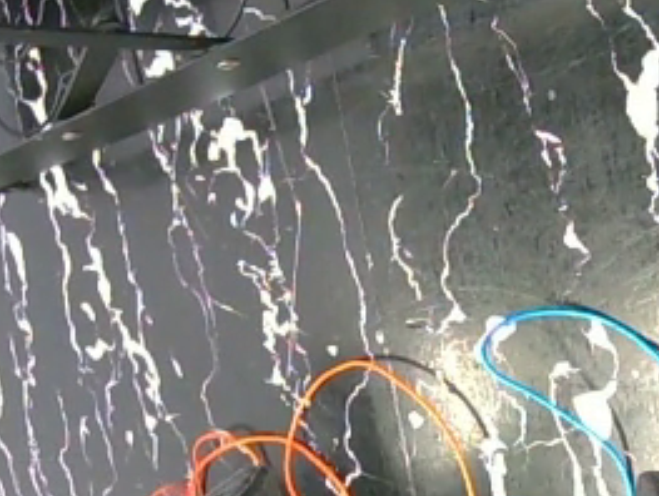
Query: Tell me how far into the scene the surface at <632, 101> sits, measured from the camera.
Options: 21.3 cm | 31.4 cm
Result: 31.4 cm
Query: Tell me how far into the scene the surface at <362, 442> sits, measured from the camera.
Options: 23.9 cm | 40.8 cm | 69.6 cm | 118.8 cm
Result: 40.8 cm
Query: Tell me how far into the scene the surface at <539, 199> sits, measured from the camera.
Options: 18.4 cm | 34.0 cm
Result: 34.0 cm
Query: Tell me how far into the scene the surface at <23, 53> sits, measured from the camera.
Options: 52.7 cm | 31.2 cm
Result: 52.7 cm
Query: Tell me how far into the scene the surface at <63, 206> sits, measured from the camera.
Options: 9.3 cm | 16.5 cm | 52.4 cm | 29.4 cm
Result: 52.4 cm
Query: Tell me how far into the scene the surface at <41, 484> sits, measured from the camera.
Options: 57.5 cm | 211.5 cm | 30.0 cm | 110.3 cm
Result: 57.5 cm
